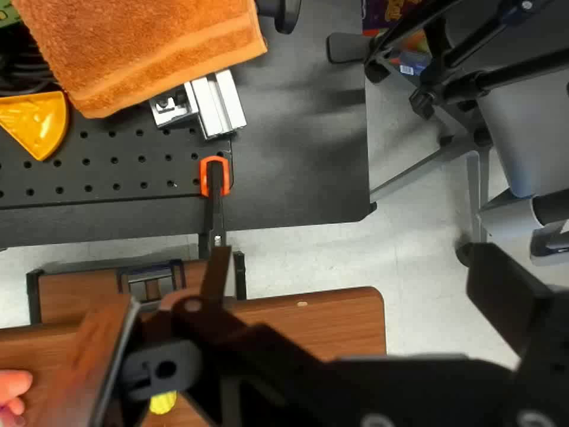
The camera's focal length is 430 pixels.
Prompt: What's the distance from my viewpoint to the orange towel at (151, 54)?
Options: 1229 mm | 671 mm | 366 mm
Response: 366 mm

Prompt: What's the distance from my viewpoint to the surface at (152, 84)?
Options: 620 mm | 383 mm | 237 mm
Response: 383 mm

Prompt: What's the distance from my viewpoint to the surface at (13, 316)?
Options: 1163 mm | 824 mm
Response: 1163 mm

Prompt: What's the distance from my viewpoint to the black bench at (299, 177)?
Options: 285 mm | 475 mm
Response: 475 mm

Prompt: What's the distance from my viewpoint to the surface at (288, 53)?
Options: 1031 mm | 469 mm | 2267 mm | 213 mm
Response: 469 mm

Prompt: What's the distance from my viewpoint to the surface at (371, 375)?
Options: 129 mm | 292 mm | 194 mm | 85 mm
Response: 85 mm

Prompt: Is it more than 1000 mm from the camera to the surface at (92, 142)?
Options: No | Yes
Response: No

